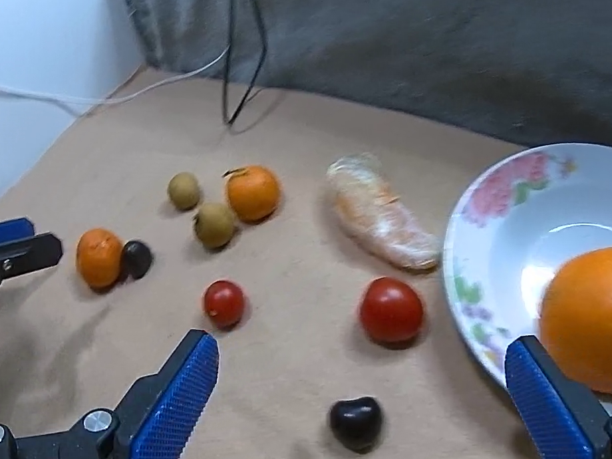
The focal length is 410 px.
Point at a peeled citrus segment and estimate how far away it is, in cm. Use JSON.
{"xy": [372, 214], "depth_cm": 22.9}
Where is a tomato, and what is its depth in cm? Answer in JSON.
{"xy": [390, 310], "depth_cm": 18.7}
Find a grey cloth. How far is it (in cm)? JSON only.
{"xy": [523, 16], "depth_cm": 21.8}
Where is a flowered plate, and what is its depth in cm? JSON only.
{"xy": [556, 202], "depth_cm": 22.8}
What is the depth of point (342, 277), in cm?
22.9
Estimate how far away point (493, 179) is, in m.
0.228
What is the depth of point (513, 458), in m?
0.149
